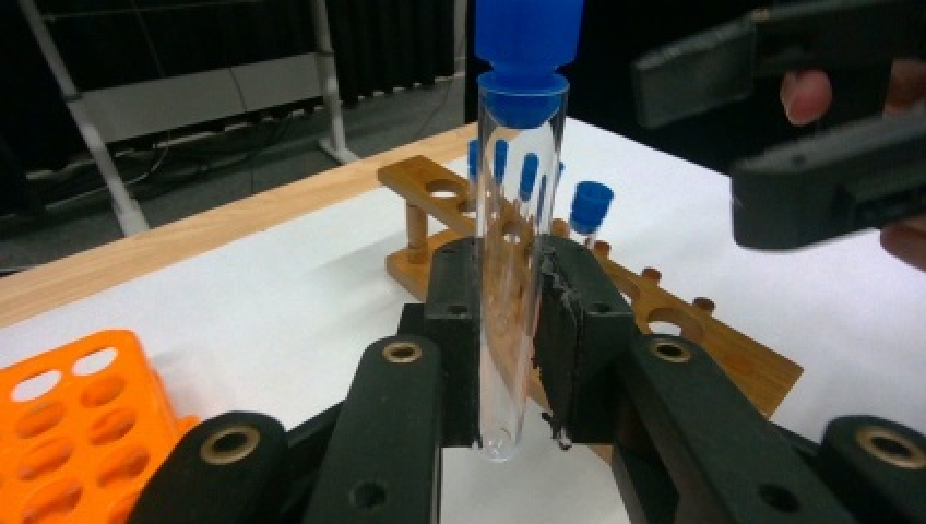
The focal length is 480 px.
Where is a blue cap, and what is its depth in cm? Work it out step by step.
Pixel: (592, 197)
Opposite edges: (581, 231), (597, 184)
Span in pixels = sqrt((597 - 581)^2 + (231 - 184)^2) = 50 px
True span ≈ 2.2 cm
Distance = focal length * true span / span in pixels = 480 * 2.2 / 50 = 21.1 cm
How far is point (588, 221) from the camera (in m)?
0.20
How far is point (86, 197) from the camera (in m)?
1.63
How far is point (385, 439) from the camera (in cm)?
5.5
